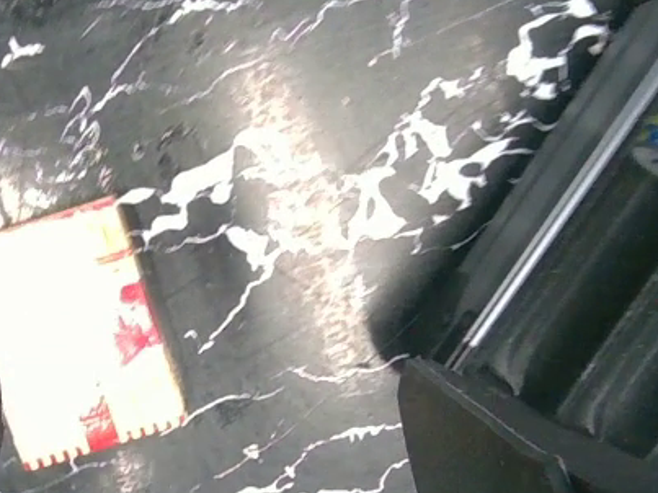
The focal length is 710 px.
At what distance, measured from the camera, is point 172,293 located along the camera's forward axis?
0.277 m

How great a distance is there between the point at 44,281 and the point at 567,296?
0.203 metres

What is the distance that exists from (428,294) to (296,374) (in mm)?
63

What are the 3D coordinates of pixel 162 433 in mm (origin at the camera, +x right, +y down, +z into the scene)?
(-69, 77, 283)

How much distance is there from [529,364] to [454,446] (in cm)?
18.8

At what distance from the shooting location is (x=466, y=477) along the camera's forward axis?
0.114 meters

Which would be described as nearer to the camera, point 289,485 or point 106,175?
point 106,175

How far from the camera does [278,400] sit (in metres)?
0.291

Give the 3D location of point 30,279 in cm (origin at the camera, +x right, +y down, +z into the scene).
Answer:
(-10.9, 1.2, 24.4)

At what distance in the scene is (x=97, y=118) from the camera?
262 millimetres

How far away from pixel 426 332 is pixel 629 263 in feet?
0.275

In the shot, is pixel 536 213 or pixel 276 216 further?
pixel 276 216

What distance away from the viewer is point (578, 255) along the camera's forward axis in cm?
29.9

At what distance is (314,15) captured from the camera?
0.275 metres

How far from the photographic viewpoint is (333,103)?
0.281 m

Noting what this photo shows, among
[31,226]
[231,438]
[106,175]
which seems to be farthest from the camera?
[231,438]

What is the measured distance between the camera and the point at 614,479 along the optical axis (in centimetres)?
8.5

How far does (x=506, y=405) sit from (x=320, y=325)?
0.178 meters

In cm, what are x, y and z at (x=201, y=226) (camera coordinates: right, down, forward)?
(-5.1, -0.8, 27.6)

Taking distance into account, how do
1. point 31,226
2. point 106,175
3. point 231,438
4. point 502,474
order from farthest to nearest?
1. point 231,438
2. point 106,175
3. point 31,226
4. point 502,474

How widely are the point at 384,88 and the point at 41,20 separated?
0.133 metres

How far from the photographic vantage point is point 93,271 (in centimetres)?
24.9

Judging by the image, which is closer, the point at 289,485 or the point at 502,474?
the point at 502,474
